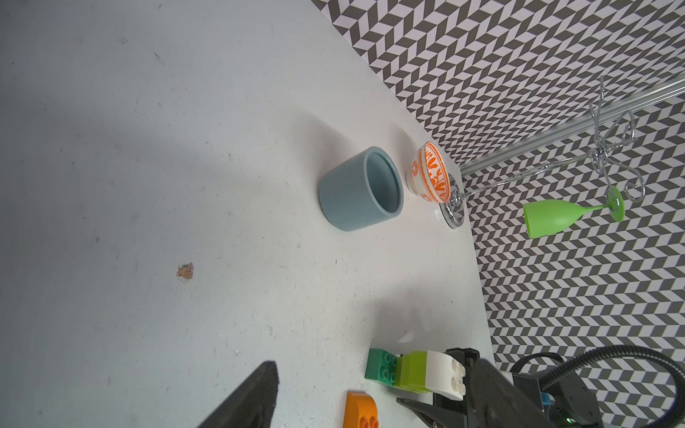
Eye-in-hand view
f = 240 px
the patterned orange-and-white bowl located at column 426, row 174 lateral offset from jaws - right: 11 cm
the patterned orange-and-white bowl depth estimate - 43 cm
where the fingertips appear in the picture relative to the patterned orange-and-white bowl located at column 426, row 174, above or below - below
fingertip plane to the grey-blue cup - 17 cm
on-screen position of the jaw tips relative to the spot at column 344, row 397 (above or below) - above
